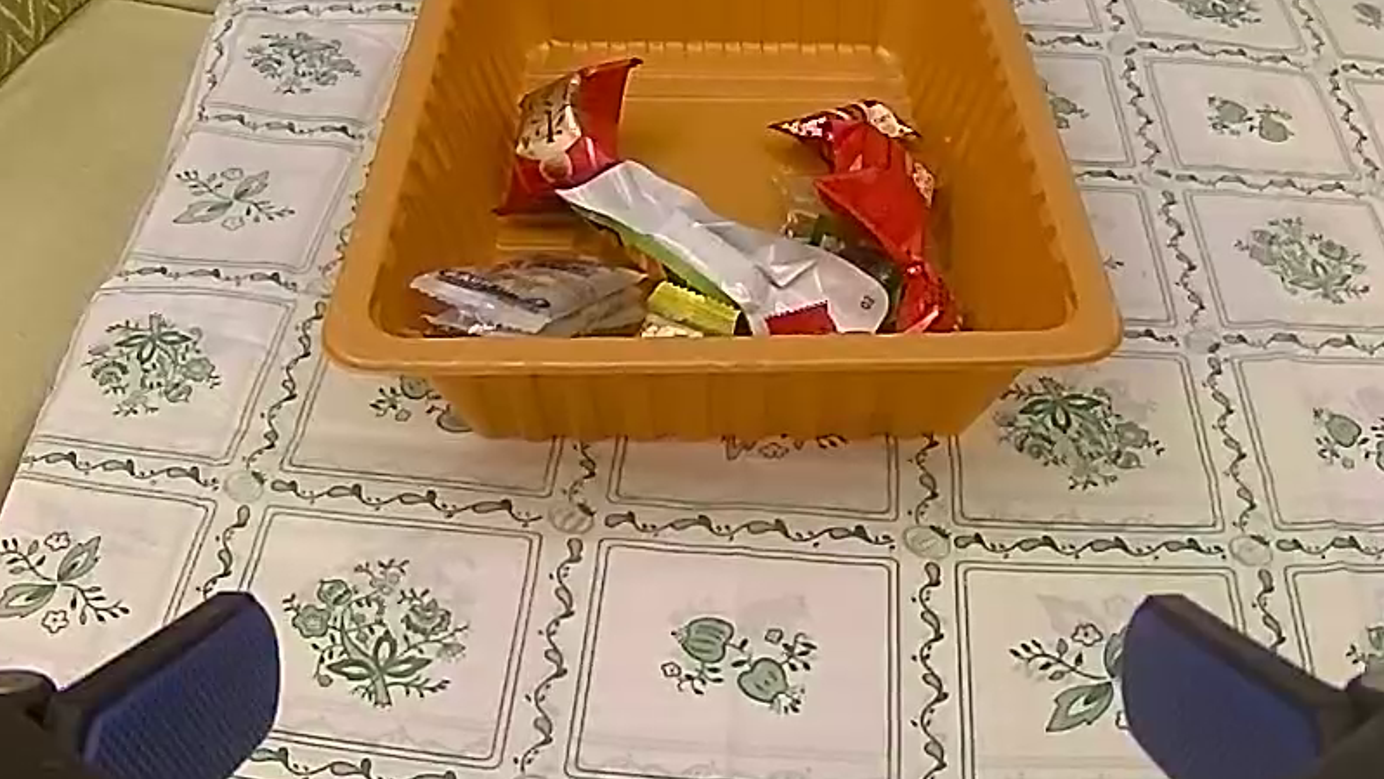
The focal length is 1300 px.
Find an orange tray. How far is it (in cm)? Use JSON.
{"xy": [751, 4], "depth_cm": 53.8}
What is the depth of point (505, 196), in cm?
47.2
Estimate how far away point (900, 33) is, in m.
0.534
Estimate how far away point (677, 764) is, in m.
0.314
